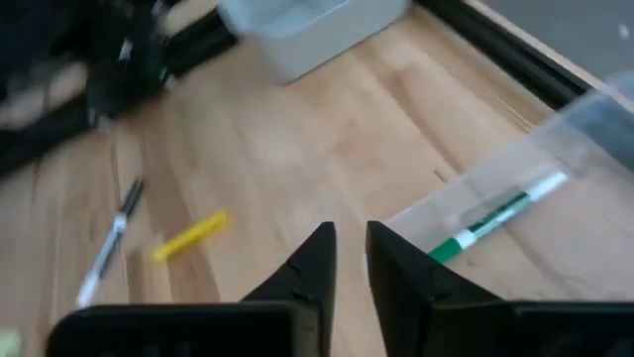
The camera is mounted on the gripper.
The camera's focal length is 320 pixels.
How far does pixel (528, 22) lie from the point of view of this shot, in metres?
Close to 0.307 metres.

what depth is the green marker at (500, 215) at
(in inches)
Close to 8.7 inches.

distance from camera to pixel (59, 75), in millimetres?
Maybe 547 millimetres.

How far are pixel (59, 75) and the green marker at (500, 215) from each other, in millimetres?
Roughly 694 millimetres.

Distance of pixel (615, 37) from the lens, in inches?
10.8 inches, roughly.

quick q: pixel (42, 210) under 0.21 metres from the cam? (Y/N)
N.

